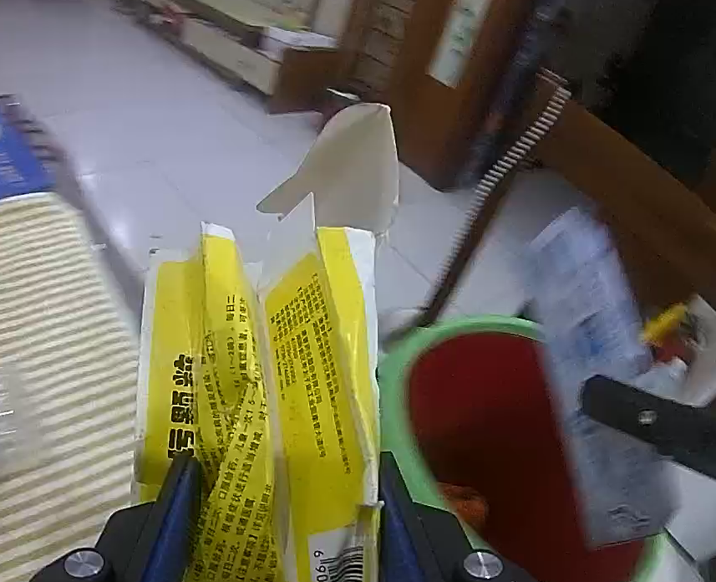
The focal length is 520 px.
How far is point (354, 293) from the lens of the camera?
0.376 ft

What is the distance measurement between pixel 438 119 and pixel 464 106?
0.481 ft

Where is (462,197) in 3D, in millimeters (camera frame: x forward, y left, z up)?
(2417, -506, 449)

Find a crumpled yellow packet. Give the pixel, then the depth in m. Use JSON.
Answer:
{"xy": [257, 416], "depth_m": 0.104}

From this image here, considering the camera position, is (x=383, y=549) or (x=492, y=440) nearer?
(x=383, y=549)

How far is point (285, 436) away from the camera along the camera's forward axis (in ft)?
0.34

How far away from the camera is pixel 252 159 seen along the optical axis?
6.796 ft

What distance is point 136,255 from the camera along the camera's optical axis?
1.45m

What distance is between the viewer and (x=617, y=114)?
323.7cm

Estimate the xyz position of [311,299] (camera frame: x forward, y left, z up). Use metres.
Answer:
(0.112, 0.010, -0.002)

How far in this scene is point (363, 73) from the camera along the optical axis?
2.41 metres

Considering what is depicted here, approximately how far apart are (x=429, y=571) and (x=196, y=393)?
0.215 ft

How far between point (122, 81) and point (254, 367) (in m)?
2.78

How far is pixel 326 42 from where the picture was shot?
96.14 inches

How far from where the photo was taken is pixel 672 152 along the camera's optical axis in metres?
3.03

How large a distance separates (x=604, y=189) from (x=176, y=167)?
5.558 ft

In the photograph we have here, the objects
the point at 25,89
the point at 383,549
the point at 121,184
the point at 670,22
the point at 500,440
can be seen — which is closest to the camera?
the point at 383,549

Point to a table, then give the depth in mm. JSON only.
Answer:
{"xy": [17, 247], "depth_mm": 346}

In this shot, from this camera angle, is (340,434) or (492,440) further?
(492,440)
